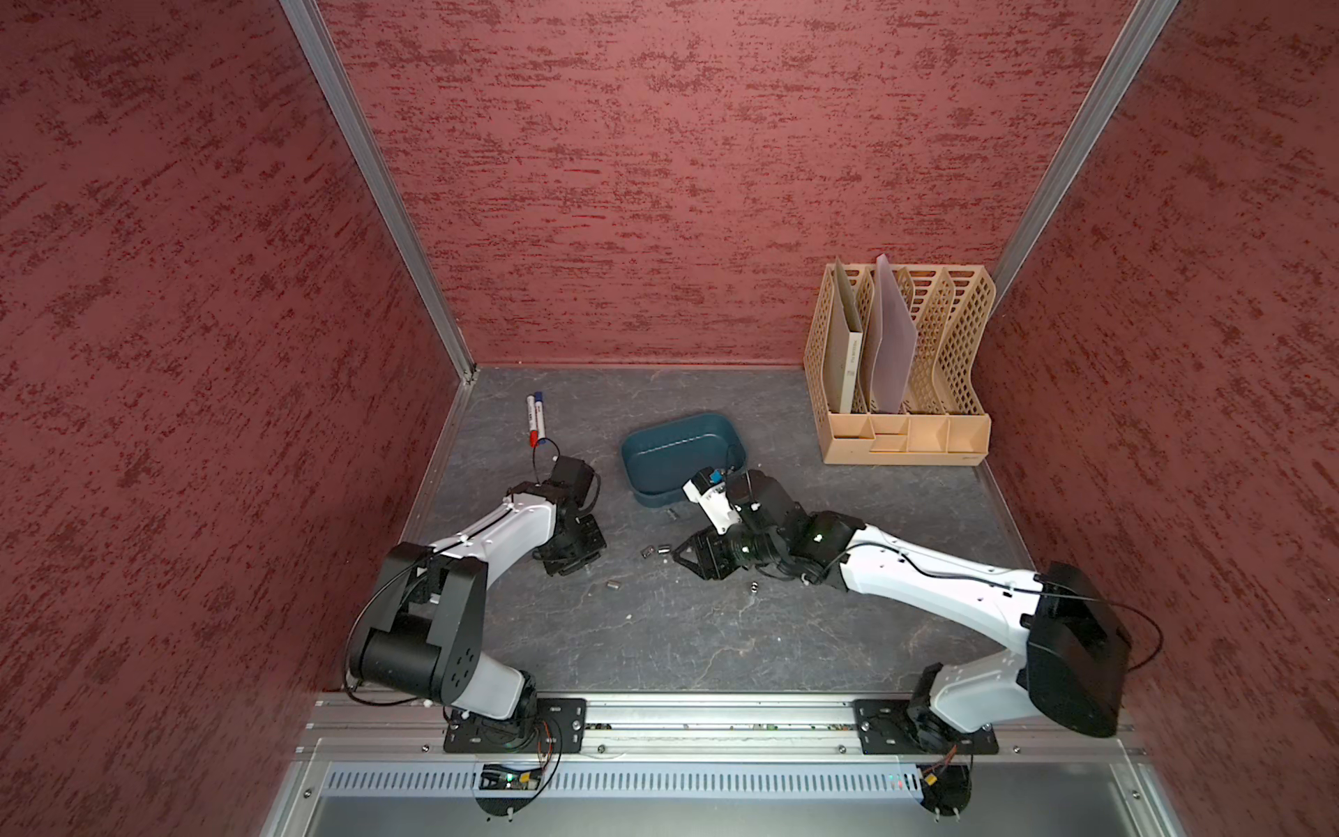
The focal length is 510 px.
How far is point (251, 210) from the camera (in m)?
0.652
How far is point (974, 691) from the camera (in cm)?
56.7
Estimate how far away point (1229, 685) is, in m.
0.625
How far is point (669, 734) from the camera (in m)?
0.753
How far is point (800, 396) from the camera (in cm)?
118.5
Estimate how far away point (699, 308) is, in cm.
113.2
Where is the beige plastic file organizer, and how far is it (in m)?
(947, 423), 1.018 m
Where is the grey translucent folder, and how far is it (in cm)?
(890, 356), 105.0 cm
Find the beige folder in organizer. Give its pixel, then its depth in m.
(845, 332), 0.879 m
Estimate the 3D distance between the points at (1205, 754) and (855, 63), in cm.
106.5
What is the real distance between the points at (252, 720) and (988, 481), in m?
1.323
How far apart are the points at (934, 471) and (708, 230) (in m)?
0.678
